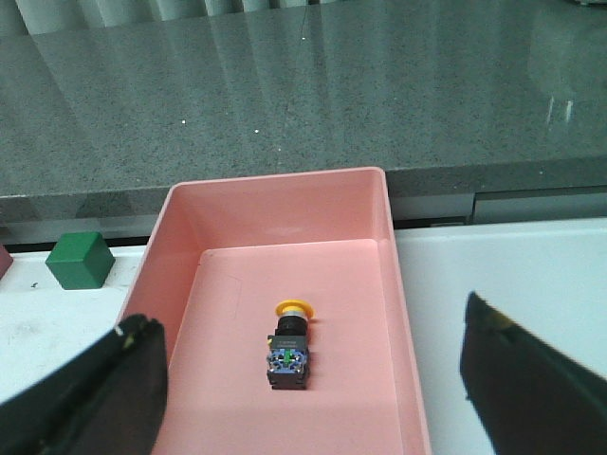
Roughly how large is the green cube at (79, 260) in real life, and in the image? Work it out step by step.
Real span ≈ 6.7 cm
Endpoints: (78, 232), (81, 288)
Span in pixels = √((81 - 78)² + (288 - 232)²) = 56 px
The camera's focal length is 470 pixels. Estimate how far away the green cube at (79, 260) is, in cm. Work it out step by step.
Depth = focal length · real span / span in pixels = 470 · 6.7 / 56 = 56.2 cm
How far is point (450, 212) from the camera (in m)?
0.568
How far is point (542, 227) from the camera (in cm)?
55.1
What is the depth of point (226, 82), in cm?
75.2
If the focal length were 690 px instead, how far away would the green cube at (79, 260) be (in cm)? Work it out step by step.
Depth = focal length · real span / span in pixels = 690 · 6.7 / 56 = 82.6 cm
